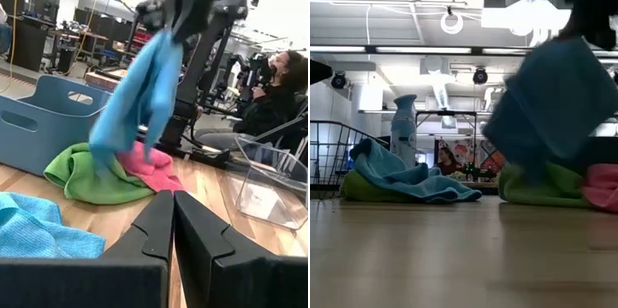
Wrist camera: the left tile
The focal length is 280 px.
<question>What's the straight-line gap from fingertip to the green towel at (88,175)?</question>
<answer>About 33.0 cm.</answer>
